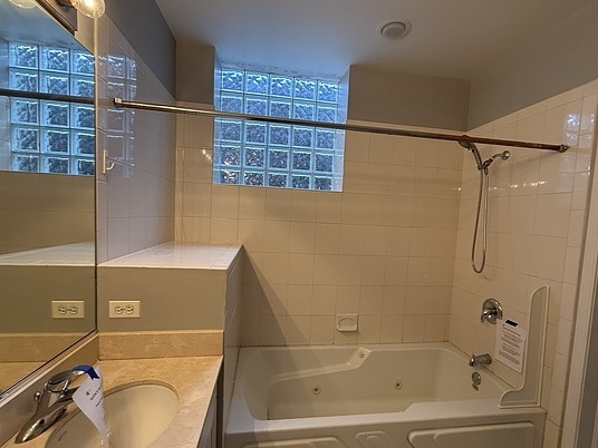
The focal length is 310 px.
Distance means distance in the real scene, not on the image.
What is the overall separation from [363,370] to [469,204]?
1474 millimetres

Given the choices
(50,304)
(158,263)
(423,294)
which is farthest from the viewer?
(423,294)

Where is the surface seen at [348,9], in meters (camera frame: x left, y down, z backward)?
(-0.27, -1.12, -1.66)

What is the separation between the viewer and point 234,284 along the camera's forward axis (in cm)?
169

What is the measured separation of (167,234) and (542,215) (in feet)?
7.42

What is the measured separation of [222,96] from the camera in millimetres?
2412

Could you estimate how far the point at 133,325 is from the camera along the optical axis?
1.25 m

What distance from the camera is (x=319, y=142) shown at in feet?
8.08

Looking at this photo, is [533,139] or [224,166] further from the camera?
[224,166]

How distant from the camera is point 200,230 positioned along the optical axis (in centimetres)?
220

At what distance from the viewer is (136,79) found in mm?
1557

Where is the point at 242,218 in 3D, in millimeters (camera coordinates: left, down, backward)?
(394, -31, -2219)

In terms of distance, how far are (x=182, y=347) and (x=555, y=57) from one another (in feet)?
7.84

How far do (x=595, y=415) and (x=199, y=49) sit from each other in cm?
308

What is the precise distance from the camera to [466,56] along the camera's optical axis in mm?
2027

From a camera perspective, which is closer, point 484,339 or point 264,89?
point 484,339

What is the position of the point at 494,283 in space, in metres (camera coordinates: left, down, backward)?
(-1.30, 0.40, -1.98)

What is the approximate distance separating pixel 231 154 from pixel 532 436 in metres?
2.54

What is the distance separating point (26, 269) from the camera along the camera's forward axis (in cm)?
98

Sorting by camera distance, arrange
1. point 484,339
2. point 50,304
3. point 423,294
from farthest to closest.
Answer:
point 423,294
point 484,339
point 50,304

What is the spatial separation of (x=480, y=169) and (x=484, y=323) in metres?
1.04

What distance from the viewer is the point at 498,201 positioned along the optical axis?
202cm

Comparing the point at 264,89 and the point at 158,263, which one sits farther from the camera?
the point at 264,89
